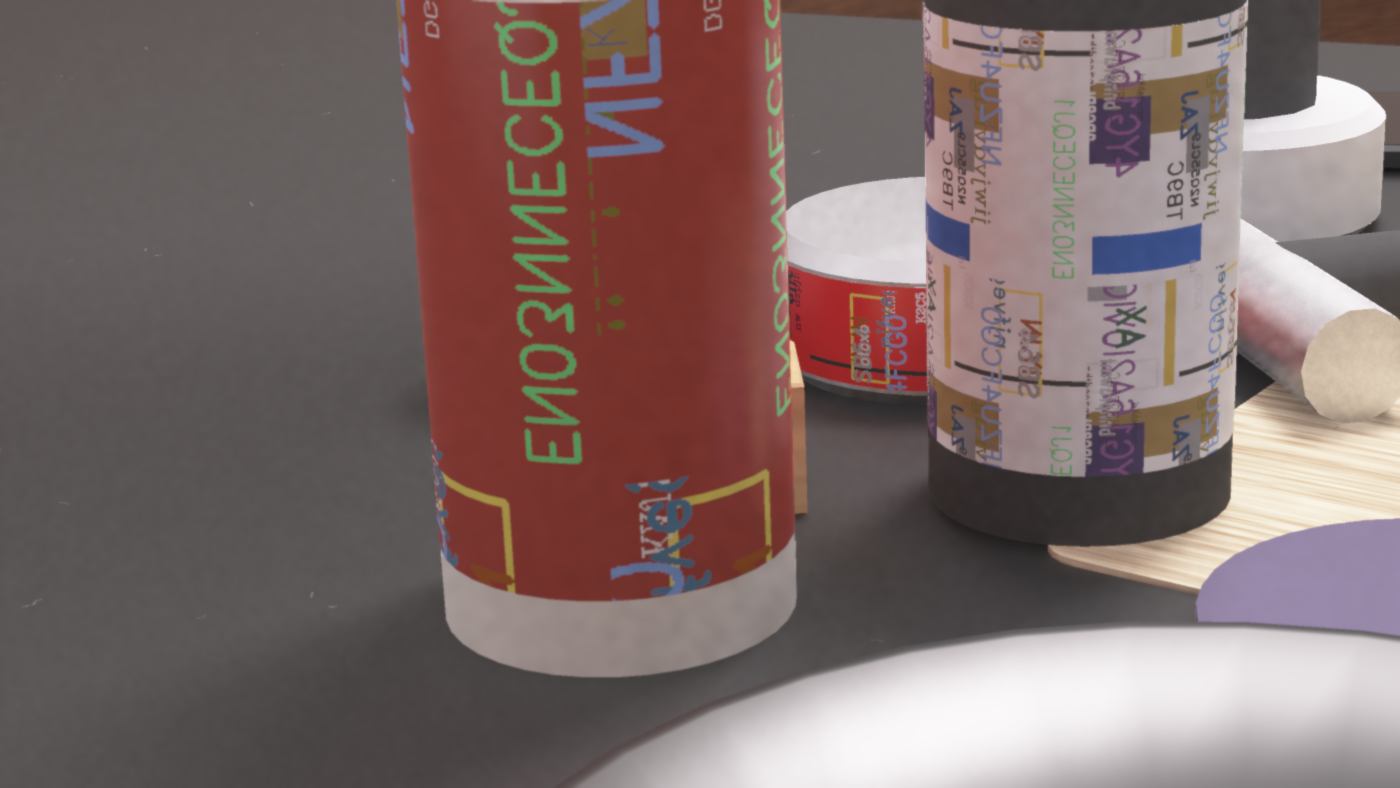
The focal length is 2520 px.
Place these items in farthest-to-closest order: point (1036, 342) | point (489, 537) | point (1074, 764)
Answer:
point (1036, 342) > point (489, 537) > point (1074, 764)

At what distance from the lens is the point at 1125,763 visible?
1.282 ft

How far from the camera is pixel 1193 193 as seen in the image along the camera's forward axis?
481 millimetres

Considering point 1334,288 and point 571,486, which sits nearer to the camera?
point 571,486

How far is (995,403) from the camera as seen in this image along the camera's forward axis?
49.7cm

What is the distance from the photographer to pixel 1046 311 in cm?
48.6

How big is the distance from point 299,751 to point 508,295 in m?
0.09

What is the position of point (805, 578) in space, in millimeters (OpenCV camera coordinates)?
(21, 36, 494)

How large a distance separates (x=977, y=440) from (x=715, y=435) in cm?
7.7

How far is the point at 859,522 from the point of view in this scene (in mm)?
520

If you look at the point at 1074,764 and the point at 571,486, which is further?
the point at 571,486

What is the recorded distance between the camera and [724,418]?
0.45 metres

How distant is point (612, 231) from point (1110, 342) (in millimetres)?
112

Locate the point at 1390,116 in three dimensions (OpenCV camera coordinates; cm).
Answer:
(21.8, -8.7, 79.3)

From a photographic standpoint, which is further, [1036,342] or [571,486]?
[1036,342]

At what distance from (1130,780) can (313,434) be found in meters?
0.26

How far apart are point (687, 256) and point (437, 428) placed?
6.2cm

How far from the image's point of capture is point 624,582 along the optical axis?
450 mm

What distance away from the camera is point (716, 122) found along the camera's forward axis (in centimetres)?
43.0

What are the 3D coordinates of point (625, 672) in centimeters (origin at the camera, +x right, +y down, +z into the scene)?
(-1.3, 5.0, 45.6)

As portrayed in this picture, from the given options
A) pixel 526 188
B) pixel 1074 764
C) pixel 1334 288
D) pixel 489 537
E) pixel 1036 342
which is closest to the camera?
pixel 1074 764

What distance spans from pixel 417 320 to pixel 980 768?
0.31 m

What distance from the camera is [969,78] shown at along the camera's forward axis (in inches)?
18.92
